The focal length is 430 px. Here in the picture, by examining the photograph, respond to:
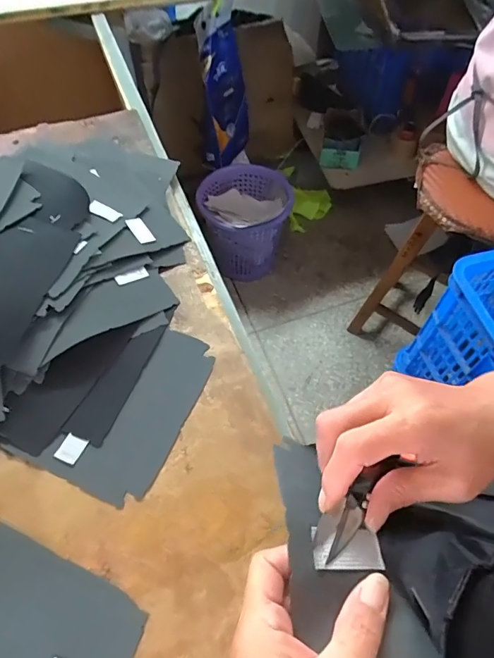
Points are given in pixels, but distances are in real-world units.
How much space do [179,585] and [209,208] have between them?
1.204 m

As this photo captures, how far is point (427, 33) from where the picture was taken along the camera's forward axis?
1352 millimetres

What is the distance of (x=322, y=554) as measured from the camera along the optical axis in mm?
220

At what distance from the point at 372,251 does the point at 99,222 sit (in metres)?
1.258

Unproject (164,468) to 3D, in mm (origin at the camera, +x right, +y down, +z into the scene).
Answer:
(-71, 121, 371)

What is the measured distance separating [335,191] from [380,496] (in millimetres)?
1561

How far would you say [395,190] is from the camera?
5.152 feet

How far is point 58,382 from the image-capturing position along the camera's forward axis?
1.320 ft

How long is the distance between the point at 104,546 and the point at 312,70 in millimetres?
2056

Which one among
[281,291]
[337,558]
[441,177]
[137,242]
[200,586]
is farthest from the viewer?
[281,291]

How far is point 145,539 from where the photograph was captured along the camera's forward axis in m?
0.339

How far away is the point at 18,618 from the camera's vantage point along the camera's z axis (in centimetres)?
30.9

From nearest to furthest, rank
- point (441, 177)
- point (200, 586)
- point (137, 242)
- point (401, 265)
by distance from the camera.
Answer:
point (200, 586) < point (137, 242) < point (441, 177) < point (401, 265)

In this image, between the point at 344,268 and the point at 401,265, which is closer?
the point at 401,265

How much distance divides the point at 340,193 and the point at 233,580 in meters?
1.524

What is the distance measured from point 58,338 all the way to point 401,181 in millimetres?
1434

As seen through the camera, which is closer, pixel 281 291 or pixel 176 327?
pixel 176 327

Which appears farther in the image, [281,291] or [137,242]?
[281,291]

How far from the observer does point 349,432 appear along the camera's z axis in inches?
8.57

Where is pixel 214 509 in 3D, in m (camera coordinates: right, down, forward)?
(-0.026, 0.149, 0.354)

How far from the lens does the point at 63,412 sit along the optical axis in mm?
392

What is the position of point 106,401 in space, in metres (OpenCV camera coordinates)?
(-0.131, 0.068, 0.402)

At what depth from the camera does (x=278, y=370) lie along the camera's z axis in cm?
129.3
